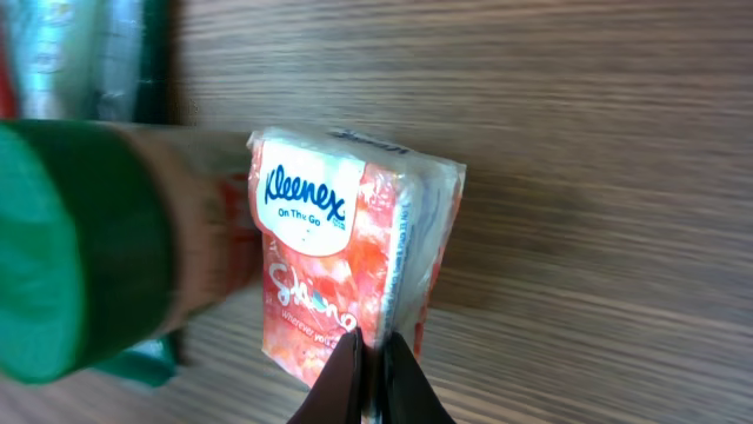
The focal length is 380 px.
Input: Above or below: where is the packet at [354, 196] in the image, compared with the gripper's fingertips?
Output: Above
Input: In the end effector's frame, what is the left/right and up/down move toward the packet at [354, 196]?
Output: Left: 0.4 cm / up: 3.8 cm
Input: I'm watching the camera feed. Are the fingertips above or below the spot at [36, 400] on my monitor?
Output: Above
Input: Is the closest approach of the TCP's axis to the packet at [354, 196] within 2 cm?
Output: No
